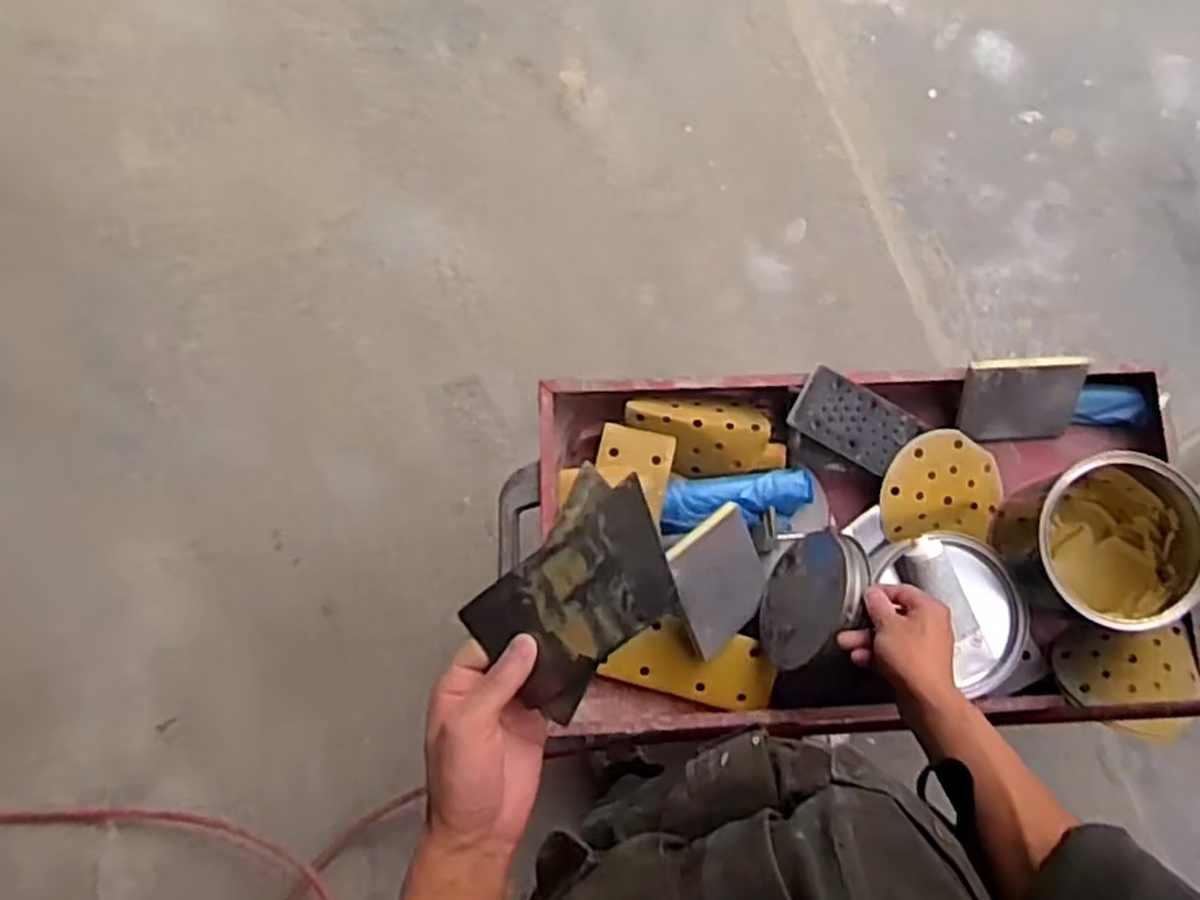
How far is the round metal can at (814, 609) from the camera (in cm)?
78.1
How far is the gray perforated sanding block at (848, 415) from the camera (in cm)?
83.4
